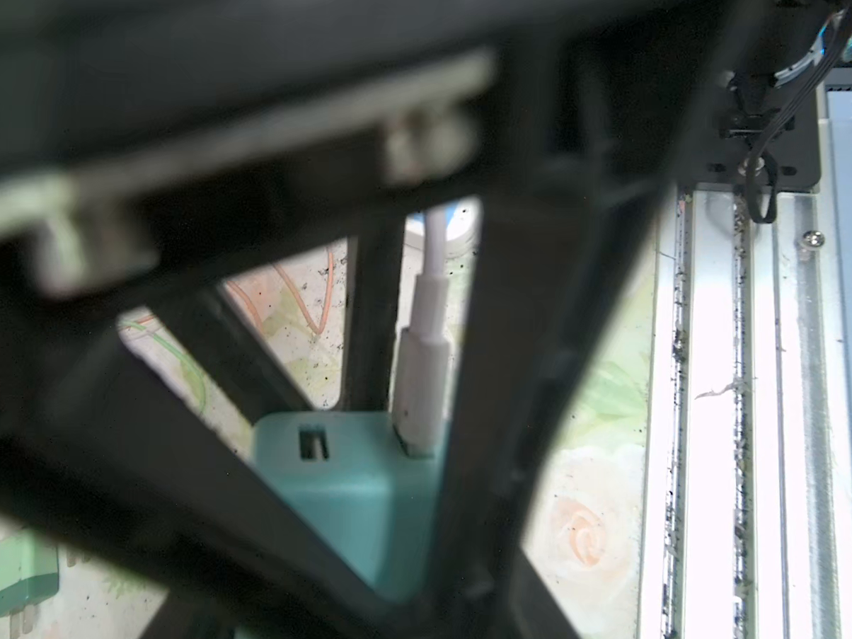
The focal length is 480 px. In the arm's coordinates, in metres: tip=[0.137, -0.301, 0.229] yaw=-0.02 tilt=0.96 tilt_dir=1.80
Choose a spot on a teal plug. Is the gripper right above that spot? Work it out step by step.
Teal plug: pixel (357, 495)
Going straight down, the gripper lands at: (475, 521)
Gap right in the picture ≈ 0.010 m (as if seen from straight overhead; perspective puts the point's pixel left of the landing spot)
Gap up in the picture ≈ 0.007 m
Picture right, in the arm's axes = (cos(yaw), sin(yaw)) = (cos(-0.02), sin(-0.02)) = (1.000, -0.020)
Picture up, in the arm's axes = (-sin(yaw), cos(yaw)) = (0.020, 1.000)
Move = gap right * picture right + gap up * picture up = 0.010 * (1.000, -0.020) + 0.007 * (0.020, 1.000) = (0.010, 0.007) m
Target = tip + move = (0.137, -0.301) + (0.010, 0.007) = (0.147, -0.294) m
Distance to move = sqrt(0.010^2 + 0.007^2) = 0.012 m
Lined up (within 0.02 m)? 0.012 < 0.02, so yes
